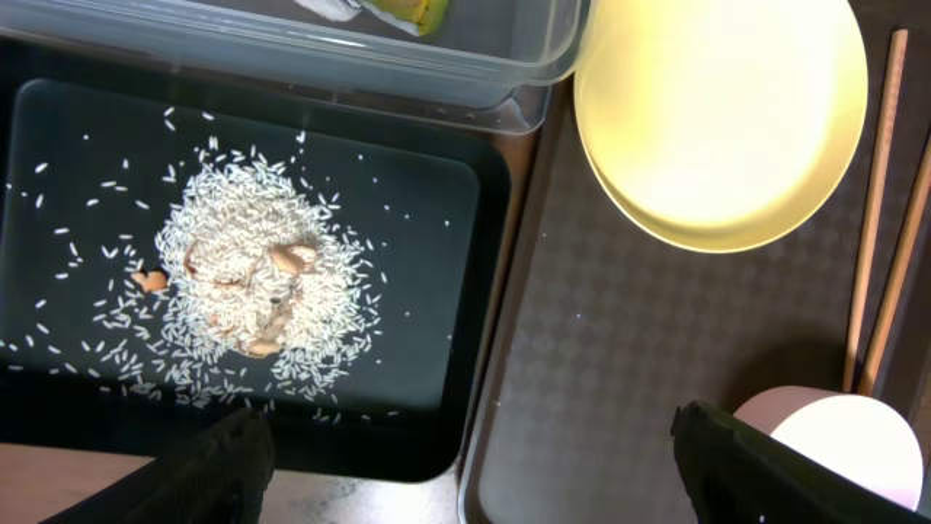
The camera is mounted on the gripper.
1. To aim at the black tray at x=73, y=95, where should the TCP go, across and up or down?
Left by 20.7 cm / up by 4.3 cm
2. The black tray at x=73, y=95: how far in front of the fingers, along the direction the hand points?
Approximately 18.8 cm
